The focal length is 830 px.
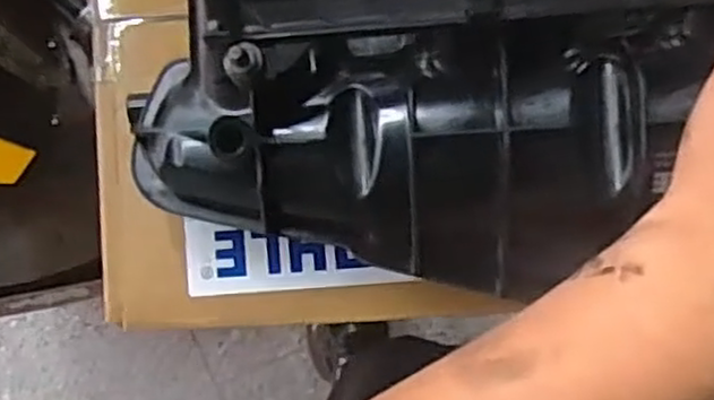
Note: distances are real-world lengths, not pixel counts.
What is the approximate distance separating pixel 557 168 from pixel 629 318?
0.06 m

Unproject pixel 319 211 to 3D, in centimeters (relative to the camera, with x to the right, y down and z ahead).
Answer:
(-1.5, 0.5, 32.1)

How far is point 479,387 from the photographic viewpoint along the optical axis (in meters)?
0.28

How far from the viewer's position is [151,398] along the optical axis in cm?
126.9

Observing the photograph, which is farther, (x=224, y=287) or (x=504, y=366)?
(x=224, y=287)

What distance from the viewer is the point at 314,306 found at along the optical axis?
38.6 centimetres

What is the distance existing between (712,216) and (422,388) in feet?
0.34

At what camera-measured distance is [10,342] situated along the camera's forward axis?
1.21m

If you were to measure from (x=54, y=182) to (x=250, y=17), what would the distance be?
1.152 feet

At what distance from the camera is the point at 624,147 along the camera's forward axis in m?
0.31

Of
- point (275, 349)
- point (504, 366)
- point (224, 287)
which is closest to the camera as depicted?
point (504, 366)

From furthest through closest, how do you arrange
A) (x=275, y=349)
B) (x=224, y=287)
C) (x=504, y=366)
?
1. (x=275, y=349)
2. (x=224, y=287)
3. (x=504, y=366)

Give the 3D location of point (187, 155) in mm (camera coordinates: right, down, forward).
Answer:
(-66, -17, 313)

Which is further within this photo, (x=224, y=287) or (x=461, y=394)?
(x=224, y=287)

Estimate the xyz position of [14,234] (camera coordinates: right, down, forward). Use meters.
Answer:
(-0.249, 0.025, 0.577)

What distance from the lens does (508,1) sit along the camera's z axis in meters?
0.28

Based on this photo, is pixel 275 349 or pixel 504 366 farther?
pixel 275 349

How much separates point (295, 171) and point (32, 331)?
1.04 m

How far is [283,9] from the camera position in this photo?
28.2 cm

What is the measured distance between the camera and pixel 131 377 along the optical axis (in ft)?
4.13

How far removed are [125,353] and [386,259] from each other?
1.02 metres

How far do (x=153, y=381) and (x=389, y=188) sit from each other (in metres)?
1.05

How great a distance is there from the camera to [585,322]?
27.2 cm
